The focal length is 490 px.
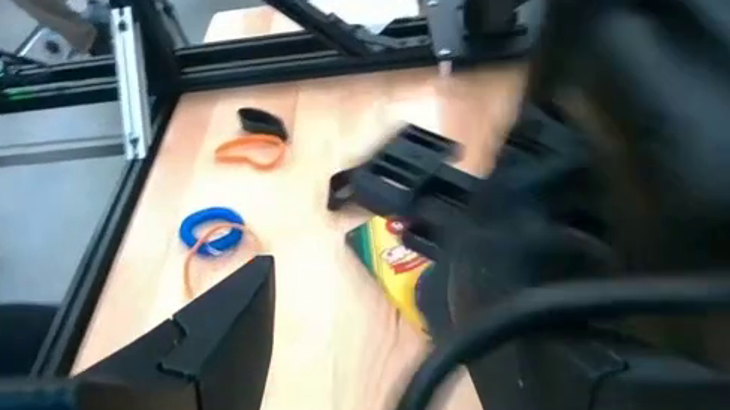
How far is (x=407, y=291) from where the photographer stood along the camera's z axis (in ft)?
1.109

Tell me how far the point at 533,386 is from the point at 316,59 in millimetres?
495

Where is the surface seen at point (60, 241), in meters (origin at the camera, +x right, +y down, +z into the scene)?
(-0.987, 0.119, 1.491)

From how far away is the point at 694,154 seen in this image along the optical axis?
0.079 m

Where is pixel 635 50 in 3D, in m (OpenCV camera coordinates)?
(0.053, -0.030, 0.099)

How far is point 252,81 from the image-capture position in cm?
53.5

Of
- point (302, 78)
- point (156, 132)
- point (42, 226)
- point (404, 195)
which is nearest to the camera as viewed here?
point (404, 195)

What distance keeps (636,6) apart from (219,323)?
0.103 metres

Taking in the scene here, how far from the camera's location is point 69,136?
188.2cm

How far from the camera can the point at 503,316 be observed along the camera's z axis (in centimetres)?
8.5

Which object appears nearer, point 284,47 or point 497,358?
point 497,358

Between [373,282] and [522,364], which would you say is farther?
[373,282]

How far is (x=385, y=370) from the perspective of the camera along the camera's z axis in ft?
1.018

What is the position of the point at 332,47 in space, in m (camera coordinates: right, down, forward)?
(-0.035, -0.170, 0.519)

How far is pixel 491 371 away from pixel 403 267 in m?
0.259

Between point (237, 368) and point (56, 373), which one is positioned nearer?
point (237, 368)

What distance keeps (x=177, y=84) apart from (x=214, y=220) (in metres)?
0.216

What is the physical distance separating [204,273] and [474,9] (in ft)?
1.190

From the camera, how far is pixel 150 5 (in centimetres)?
47.1

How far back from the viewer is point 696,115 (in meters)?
0.082

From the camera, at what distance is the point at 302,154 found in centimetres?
45.3

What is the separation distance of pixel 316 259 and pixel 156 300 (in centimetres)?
12.7

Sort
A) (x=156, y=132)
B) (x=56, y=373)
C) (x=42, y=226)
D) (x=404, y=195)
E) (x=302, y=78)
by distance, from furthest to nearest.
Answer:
(x=42, y=226) > (x=302, y=78) > (x=156, y=132) > (x=56, y=373) > (x=404, y=195)
